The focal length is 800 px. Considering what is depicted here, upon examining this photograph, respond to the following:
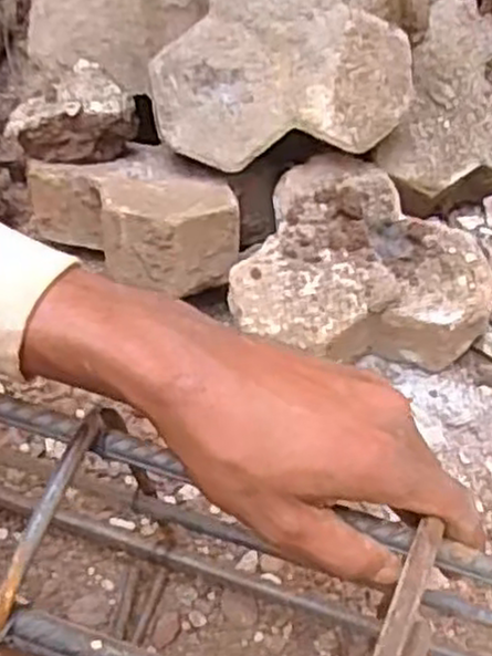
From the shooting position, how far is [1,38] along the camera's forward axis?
0.77 meters

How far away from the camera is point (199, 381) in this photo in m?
0.31

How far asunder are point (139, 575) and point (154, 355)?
287mm

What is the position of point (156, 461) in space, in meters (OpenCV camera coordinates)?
(-0.037, 0.058, 0.346)

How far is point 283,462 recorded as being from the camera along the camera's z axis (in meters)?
0.30

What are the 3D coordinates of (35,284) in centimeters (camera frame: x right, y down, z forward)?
(-7.5, -1.4, 31.4)

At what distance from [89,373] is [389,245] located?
0.35 m

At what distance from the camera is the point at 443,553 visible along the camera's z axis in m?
0.31

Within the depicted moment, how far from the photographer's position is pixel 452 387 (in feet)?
2.02

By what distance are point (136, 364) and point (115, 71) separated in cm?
45.8

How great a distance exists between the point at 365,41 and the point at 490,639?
0.44m

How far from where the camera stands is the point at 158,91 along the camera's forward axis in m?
0.61

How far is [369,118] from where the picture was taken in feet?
2.08

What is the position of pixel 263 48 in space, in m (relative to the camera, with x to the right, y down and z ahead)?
(0.016, -0.199, 0.614)

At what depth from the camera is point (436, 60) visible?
714 millimetres

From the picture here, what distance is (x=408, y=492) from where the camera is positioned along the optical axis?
29.9 cm

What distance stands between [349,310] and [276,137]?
14.7cm
